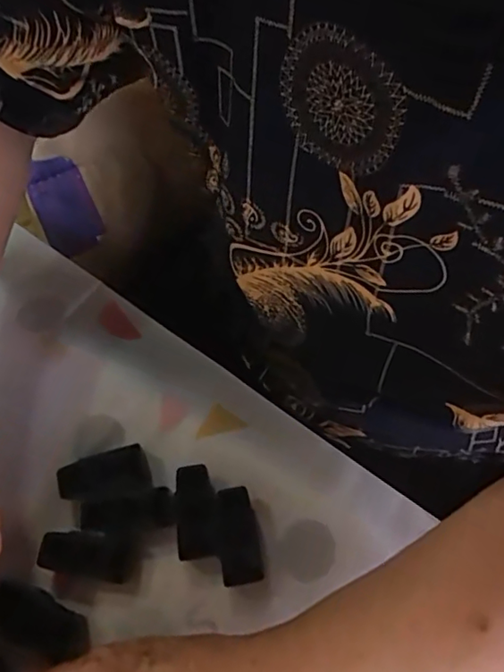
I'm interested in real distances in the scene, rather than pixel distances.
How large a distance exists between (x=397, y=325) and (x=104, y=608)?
0.754 feet

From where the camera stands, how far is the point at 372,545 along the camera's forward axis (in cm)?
33.2

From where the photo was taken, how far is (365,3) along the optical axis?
183 mm

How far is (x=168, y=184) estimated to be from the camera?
502 millimetres

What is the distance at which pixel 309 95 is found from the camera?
0.759 ft

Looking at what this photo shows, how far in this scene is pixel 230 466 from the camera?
0.353 m

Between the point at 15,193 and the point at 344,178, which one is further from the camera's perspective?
the point at 15,193

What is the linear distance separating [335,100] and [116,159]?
284 mm

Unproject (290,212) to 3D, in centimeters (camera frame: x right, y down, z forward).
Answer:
(2.1, -6.7, 29.1)

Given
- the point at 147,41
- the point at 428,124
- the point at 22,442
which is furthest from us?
the point at 22,442

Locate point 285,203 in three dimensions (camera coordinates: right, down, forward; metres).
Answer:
(0.018, -0.072, 0.290)

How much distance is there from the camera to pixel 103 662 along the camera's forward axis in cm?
28.4

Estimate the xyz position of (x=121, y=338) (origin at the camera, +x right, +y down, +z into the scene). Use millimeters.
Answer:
(-95, 1, 401)

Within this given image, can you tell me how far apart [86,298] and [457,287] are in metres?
0.272

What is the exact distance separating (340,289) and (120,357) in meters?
0.168

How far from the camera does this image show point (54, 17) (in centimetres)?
26.6

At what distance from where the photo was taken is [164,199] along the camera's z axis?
1.668 feet

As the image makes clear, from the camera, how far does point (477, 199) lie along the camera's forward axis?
0.211m

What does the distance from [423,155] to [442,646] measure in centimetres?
20.3

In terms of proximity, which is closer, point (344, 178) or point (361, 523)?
point (344, 178)

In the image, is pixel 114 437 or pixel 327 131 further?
pixel 114 437

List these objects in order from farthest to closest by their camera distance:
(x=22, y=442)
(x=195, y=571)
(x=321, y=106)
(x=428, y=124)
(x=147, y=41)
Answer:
(x=22, y=442), (x=195, y=571), (x=147, y=41), (x=321, y=106), (x=428, y=124)

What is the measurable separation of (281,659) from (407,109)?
24.2 centimetres
